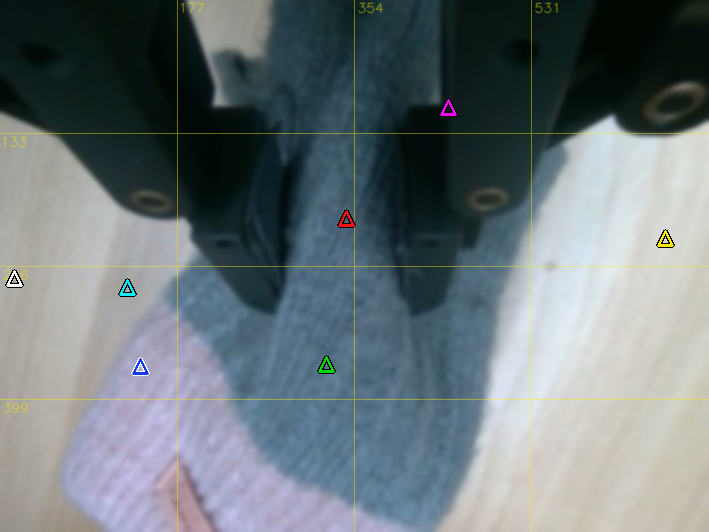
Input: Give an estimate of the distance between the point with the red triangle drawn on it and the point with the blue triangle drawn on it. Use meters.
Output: 0.085 metres.
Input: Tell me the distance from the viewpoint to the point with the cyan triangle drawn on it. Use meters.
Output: 0.179 metres.
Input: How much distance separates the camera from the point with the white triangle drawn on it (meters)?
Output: 0.180 metres.
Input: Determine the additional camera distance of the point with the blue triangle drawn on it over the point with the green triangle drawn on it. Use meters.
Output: 0.042 metres.
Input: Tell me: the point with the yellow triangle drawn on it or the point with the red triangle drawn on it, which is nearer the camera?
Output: The point with the red triangle drawn on it.
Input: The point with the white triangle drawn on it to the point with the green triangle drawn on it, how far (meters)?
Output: 0.142 metres.
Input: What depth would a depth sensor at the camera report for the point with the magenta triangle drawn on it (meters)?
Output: 0.061 metres.
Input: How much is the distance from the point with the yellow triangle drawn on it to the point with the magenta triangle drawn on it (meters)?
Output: 0.149 metres.
